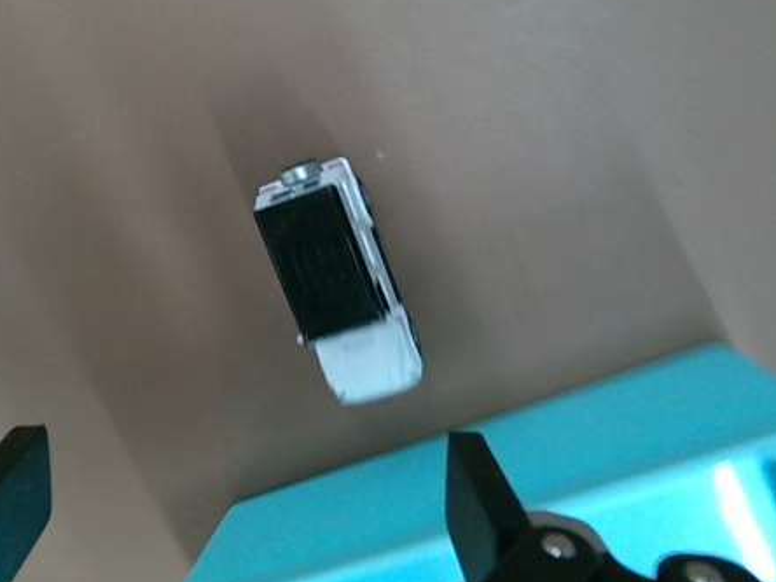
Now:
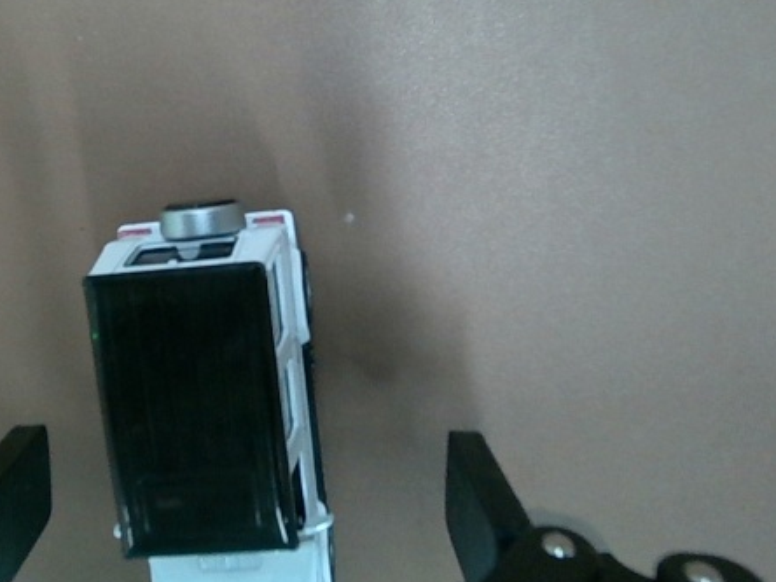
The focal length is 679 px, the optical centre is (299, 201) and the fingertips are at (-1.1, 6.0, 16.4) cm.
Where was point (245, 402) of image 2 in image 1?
[341, 252]
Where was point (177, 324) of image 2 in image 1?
[302, 220]
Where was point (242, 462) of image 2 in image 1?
[348, 282]
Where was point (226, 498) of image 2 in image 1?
[345, 303]
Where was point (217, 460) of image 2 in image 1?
[336, 284]
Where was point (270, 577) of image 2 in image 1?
[380, 344]
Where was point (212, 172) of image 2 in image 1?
[299, 146]
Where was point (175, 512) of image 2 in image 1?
[323, 317]
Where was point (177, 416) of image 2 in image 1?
[313, 262]
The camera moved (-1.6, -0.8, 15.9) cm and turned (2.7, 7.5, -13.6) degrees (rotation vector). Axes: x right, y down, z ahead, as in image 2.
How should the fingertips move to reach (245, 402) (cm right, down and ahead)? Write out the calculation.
Match in image 1: (341, 252)
Lens distortion: small
Corrected for the turn = (341, 252) rotated by (-2.7, -7.5, 13.6) degrees = (236, 282)
Parallax in y = 282 − 402 = -120 px
Pixels from centre = 282 − 201 = 81 px
Depth = (focal length × move down − pixels from centre × move ahead) ÷ parallax = (679 × (-0.8) − 81 × 15.9) ÷ (-120) = (-543.2 − 1287.9) ÷ (-120) = -1831.1 ÷ (-120) = 15.3 cm
Right of the camera = (x − centre x) × depth ÷ focal length = (245 − 299) × 15.3 ÷ 679 = -1.2 cm
Down from the camera = (y − centre y) × depth ÷ focal length = (402 − 201) × 15.3 ÷ 679 = 4.5 cm
Offset = (right, down, depth) − fingertips = (-1.2, 4.5, 15.3) − (-1.1, 6.0, 16.4) = (-0.1, -1.5, -1.1) cm
Is that point where the fingertips would close? maybe
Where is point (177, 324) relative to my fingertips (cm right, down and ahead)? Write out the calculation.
Match in image 1: (302, 220)
Lens distortion: small
Corrected for the turn = (302, 220) rotated by (-2.7, -7.5, 13.6) degrees = (205, 242)
Parallax in y = 242 − 324 = -82 px
Pixels from centre = 242 − 201 = 41 px
Depth = (focal length × move down − pixels from centre × move ahead) ÷ parallax = (679 × (-0.8) − 41 × 15.9) ÷ (-82) = (-543.2 − 651.9) ÷ (-82) = -1195.1 ÷ (-82) = 14.6 cm
Right of the camera = (x − centre x) × depth ÷ focal length = (177 − 299) × 14.6 ÷ 679 = -2.6 cm
Down from the camera = (y − centre y) × depth ÷ focal length = (324 − 201) × 14.6 ÷ 679 = 2.6 cm
Offset = (right, down, depth) − fingertips = (-2.6, 2.6, 14.6) − (-1.1, 6.0, 16.4) = (-1.5, -3.4, -1.8) cm
Is that point where the fingertips would close? no
